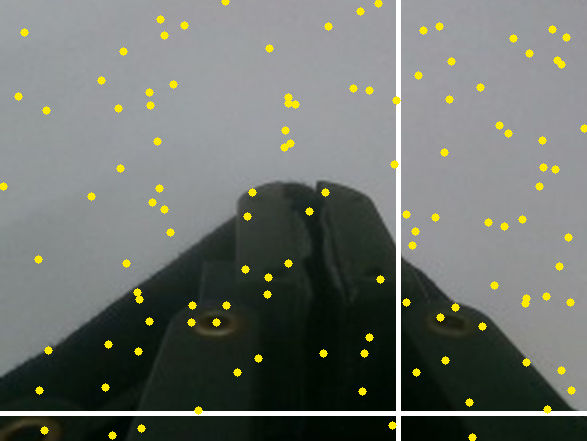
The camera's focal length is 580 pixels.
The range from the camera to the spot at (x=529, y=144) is 255 millimeters.
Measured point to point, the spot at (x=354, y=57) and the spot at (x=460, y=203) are 76 millimeters apart.
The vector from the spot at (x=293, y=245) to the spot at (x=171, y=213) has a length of 89 millimeters.
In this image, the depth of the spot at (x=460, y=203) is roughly 220 millimeters.
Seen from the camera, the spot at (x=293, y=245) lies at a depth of 91 millimeters.
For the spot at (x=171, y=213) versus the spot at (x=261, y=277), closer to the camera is the spot at (x=261, y=277).
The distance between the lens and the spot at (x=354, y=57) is 244 millimeters.
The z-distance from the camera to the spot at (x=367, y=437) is 86 millimeters.
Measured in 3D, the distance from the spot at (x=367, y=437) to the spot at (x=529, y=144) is 202 millimeters.
